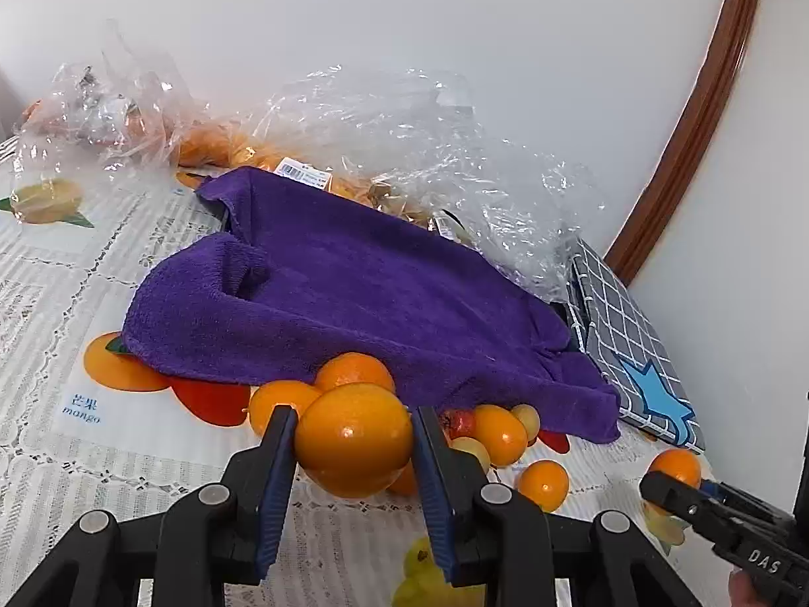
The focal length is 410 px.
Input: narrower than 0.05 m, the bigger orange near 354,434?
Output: yes
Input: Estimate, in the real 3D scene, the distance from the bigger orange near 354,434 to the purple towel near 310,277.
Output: roughly 0.209 m
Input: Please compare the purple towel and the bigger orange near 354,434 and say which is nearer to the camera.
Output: the bigger orange
